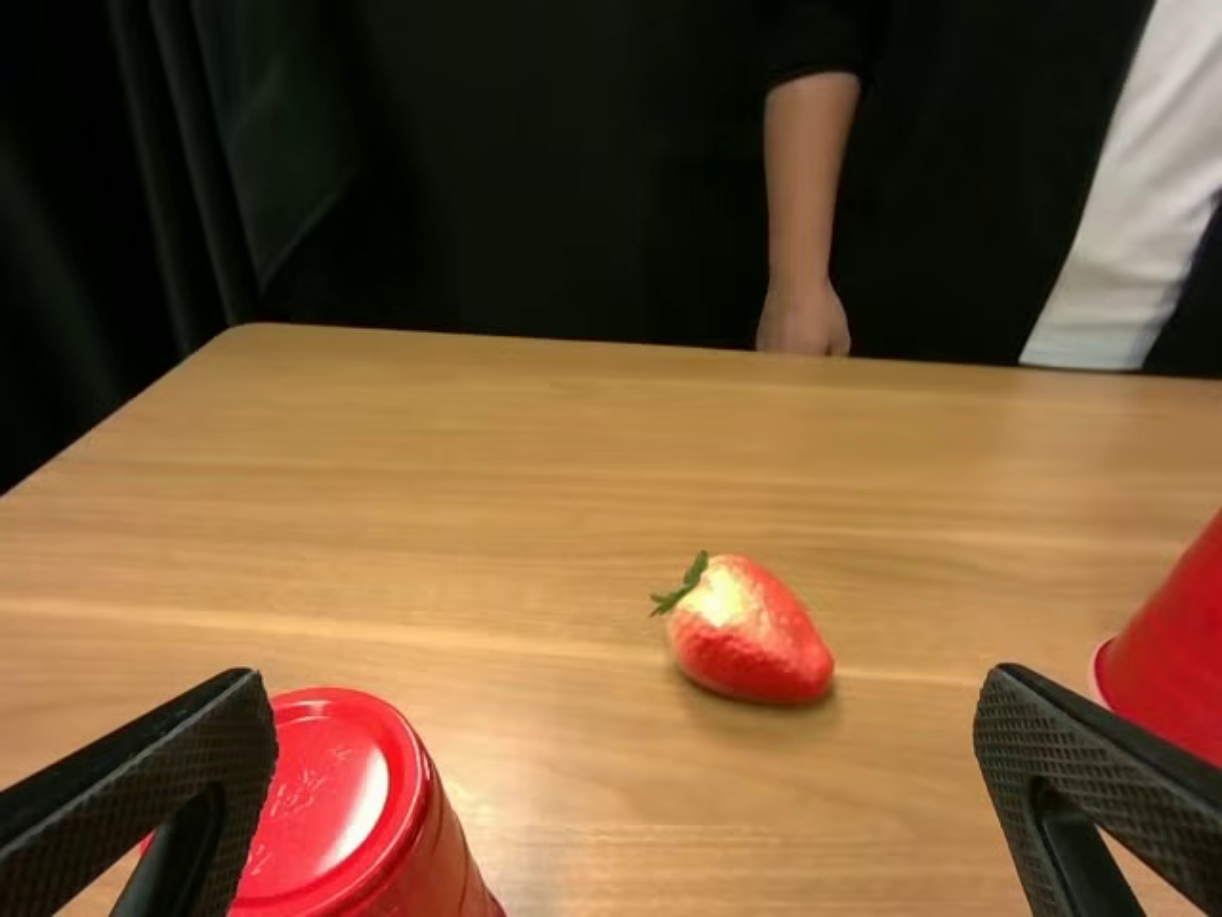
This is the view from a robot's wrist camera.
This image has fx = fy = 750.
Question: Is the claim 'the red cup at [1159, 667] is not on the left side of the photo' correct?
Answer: yes

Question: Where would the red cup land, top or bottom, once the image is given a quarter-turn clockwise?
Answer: bottom

